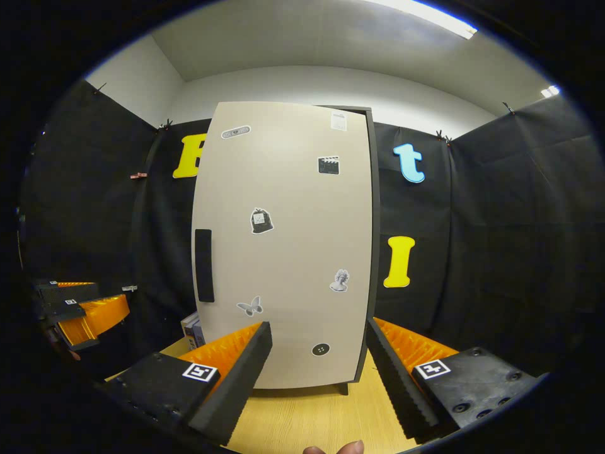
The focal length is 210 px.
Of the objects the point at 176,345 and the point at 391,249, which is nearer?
the point at 176,345

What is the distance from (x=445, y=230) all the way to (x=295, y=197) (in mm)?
906

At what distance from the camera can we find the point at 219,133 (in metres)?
0.30

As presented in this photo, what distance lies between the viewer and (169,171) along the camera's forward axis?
89.4cm

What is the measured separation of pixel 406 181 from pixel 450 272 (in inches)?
22.60

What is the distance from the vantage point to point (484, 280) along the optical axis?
1.927 ft

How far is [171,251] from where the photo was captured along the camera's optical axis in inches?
33.94

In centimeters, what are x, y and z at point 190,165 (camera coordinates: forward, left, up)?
(93.3, 60.8, 37.7)

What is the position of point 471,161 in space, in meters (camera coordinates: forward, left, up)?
(0.703, -0.834, 0.386)

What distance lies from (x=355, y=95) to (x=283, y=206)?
1.20m

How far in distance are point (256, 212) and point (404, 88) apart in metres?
1.52

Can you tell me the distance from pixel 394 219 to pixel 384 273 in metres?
0.30

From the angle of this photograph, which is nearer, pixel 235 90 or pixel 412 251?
pixel 412 251

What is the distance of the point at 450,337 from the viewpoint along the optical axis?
683 mm

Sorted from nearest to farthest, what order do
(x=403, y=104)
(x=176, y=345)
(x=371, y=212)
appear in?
1. (x=371, y=212)
2. (x=176, y=345)
3. (x=403, y=104)

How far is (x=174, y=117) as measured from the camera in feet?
3.06

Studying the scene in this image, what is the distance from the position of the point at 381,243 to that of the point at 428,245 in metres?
0.26

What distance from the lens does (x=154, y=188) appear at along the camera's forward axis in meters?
0.85

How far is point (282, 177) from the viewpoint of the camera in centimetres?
32.3

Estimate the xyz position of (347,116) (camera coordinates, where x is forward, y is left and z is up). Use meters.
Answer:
(0.359, -0.090, 0.262)

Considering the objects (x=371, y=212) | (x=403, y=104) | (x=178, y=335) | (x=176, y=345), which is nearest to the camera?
(x=371, y=212)

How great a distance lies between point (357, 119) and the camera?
36.4 cm

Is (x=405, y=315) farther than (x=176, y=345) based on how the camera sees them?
Yes
